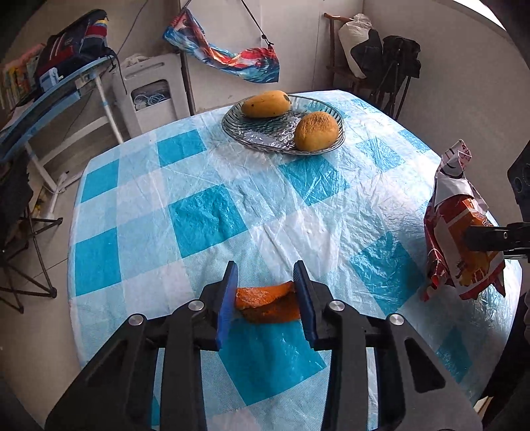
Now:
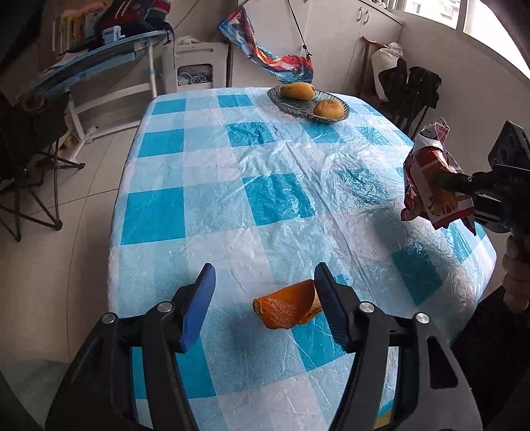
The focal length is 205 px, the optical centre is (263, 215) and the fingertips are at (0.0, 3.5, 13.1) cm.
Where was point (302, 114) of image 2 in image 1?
[279, 149]
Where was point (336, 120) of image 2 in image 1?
[331, 148]
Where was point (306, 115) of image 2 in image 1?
[286, 151]
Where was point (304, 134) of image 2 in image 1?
[289, 191]
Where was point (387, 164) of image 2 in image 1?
[410, 204]
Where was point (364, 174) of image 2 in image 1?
[386, 250]
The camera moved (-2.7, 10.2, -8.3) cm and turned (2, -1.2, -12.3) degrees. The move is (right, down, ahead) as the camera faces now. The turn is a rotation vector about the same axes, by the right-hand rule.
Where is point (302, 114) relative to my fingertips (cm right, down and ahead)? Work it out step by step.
Match in image 1: (279, 149)
Lens distortion: too large to triangulate
Depth ~ 28.3 cm
Right of the camera ~ 6.0 cm
Down from the camera ~ -15.5 cm
Offset = (right, down, depth) - fingertips = (6.0, -15.5, 28.3) - (0.0, 3.5, 13.1) = (6.0, -19.0, 15.2) cm
Between the fingers? no
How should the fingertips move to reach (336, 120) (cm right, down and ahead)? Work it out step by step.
Match in image 1: (331, 148)
Lens distortion: too large to triangulate
Depth ~ 27.8 cm
Right of the camera ~ 11.3 cm
Down from the camera ~ -14.7 cm
Offset = (right, down, depth) - fingertips = (11.3, -14.7, 27.8) - (0.0, 3.5, 13.1) = (11.3, -18.2, 14.7) cm
Between the fingers? no
